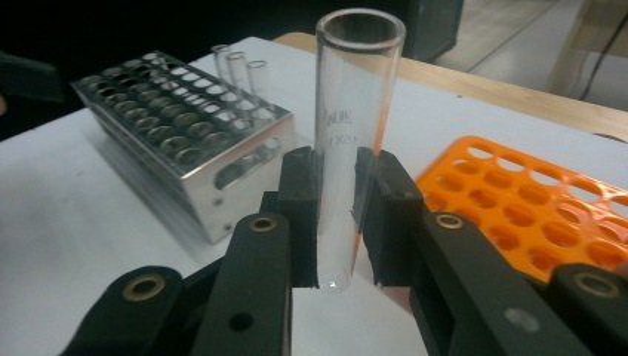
Input: For this image, determine the depth of the point at [530, 289].
Output: 5.3 centimeters.
Input: I'm trying to figure out how much farther back the point at [165, 230] is than the point at [516, 224]. Any idea?
Output: 8.2 centimeters.
Input: Can you see whether the point at [131, 120] or the point at [582, 221] is farther from the camera?
Output: The point at [131, 120].
Input: Give the range difference of the point at [82, 122] relative to the point at [138, 91].
Output: 10.9 centimeters.
Input: Find the real distance, not the image one, between the point at [165, 230] and the point at [131, 120].
Output: 9.7 centimeters.
